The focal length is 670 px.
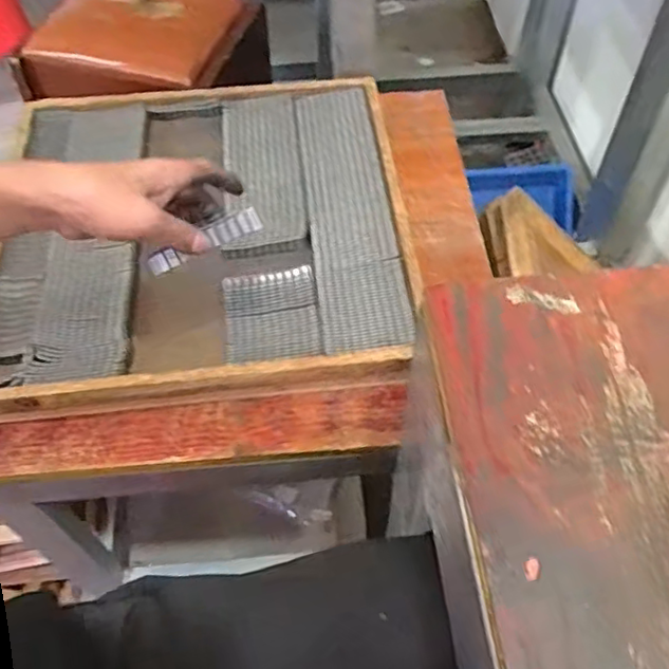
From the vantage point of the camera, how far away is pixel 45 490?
602 millimetres

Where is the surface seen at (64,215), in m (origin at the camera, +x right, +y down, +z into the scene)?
(-0.167, -0.074, 0.425)

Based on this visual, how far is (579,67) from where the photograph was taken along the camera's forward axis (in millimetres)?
1360

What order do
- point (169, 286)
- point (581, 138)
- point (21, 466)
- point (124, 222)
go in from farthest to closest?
point (581, 138) → point (169, 286) → point (21, 466) → point (124, 222)

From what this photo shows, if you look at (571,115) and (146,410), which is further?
(571,115)

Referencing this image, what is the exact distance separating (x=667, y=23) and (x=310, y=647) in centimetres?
91.0

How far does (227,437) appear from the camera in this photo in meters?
0.590

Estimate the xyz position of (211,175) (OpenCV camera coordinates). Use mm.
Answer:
(-88, -114, 491)

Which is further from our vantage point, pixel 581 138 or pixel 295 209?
pixel 581 138

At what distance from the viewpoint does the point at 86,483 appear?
0.602 m

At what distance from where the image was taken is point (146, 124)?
806 millimetres

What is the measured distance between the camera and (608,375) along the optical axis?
35.1 cm

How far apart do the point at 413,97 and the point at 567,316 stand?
0.588m

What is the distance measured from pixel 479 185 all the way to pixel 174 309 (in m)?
0.761

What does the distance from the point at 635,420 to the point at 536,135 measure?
121.7 centimetres

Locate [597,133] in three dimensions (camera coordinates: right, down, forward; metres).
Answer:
(0.547, -0.417, 1.389)

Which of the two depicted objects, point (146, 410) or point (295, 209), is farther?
point (295, 209)

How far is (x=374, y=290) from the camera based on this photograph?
0.622 meters

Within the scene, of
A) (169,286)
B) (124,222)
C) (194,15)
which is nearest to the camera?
(124,222)

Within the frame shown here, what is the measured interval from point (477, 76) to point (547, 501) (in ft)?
4.686

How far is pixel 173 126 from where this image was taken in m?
0.804

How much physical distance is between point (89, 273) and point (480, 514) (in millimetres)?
478

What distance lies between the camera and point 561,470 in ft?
1.062
